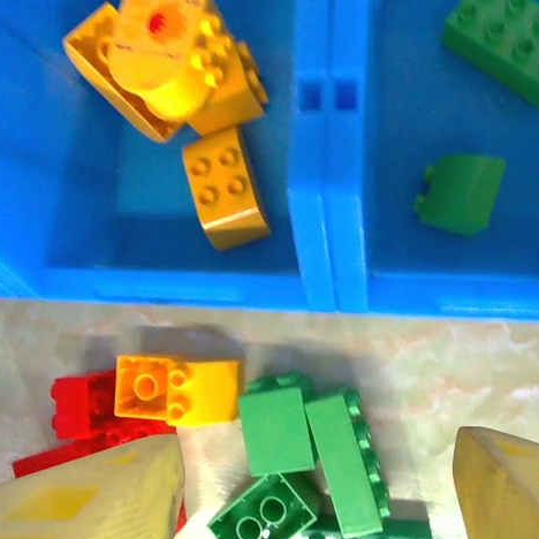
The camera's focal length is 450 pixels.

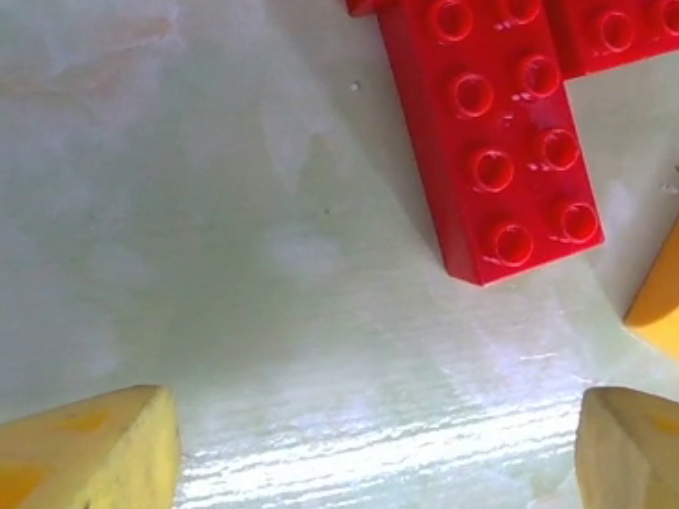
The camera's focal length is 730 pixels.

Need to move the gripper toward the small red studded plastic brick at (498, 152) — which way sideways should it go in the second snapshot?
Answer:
Right
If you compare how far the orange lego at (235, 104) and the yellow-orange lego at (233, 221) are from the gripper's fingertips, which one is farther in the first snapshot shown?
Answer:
The orange lego
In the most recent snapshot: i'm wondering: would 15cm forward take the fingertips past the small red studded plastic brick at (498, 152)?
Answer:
Yes
